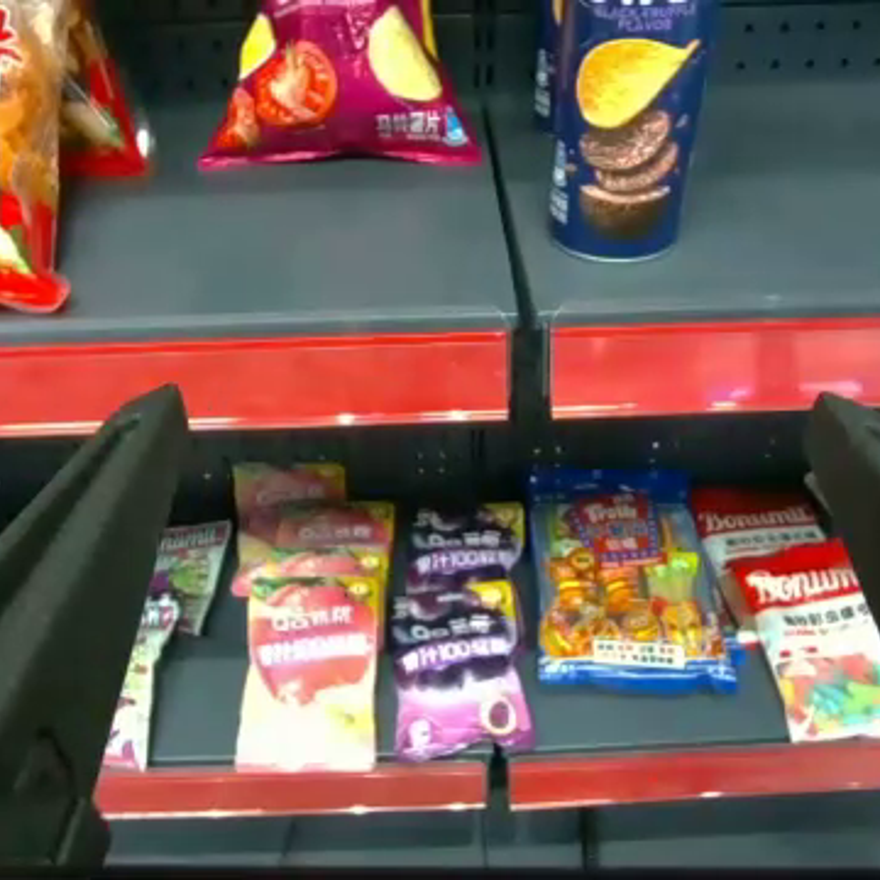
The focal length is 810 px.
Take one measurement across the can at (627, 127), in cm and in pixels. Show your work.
Real size ~ 6.5 cm
Opposite edges: (552, 122), (696, 133)
Apparent size = sqrt((696 - 552)**2 + (133 - 122)**2) = 144 px
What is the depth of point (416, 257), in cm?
39.7
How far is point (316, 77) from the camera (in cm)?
44.8
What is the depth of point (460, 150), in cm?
48.4
